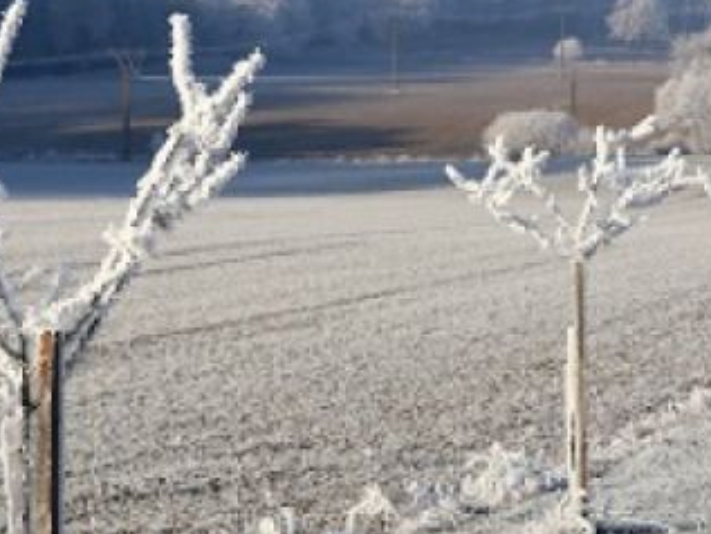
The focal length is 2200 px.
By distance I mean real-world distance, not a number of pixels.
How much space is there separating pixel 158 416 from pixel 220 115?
16.6 meters

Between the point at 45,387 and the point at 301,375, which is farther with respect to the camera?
the point at 301,375

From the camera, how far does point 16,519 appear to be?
9.19 m

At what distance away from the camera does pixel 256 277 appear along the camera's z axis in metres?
49.2

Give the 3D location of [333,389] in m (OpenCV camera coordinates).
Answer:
(-0.30, 1.61, 28.95)

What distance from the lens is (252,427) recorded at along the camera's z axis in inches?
996

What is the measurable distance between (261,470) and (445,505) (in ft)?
11.5

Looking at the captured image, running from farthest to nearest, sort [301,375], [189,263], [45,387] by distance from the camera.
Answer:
[189,263]
[301,375]
[45,387]

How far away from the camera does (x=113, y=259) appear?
9.46m

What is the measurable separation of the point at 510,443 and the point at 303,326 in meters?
14.3

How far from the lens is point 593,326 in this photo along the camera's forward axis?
37.6m

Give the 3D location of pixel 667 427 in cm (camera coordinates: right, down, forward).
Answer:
(338, 175, 2399)

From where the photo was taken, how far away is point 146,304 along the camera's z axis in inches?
1675

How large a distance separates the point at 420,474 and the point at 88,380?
29.2ft

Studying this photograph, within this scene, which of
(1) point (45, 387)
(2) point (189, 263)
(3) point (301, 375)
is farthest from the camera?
(2) point (189, 263)

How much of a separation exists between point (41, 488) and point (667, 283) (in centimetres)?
3767

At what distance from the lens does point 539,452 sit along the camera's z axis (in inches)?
914

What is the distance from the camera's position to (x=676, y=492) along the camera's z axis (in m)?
18.9

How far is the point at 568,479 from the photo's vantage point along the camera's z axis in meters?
19.9

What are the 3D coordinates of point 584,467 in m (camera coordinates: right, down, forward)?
(1.76, 1.55, 16.98)

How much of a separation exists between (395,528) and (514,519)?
1011 mm

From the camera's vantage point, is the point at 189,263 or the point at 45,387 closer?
the point at 45,387
